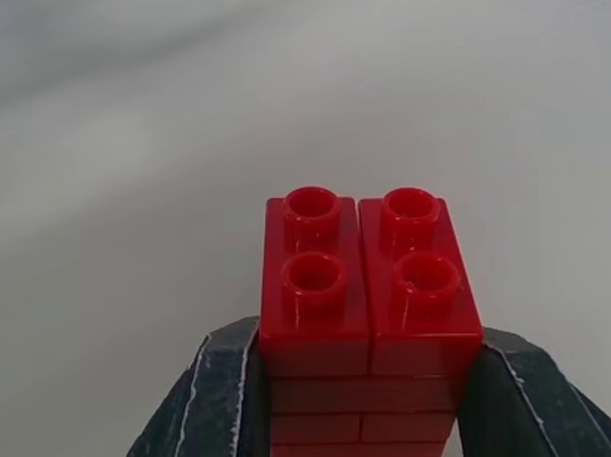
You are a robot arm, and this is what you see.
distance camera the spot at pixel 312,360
approx. 3.2 inches
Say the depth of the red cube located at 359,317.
approx. 3.2 inches
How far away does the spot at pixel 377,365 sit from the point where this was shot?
approx. 3.2 inches
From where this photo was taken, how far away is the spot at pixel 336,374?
approx. 3.3 inches
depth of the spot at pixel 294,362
approx. 3.2 inches
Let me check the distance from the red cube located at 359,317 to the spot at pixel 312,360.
approx. 0.4 inches
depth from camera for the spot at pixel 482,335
approx. 3.1 inches
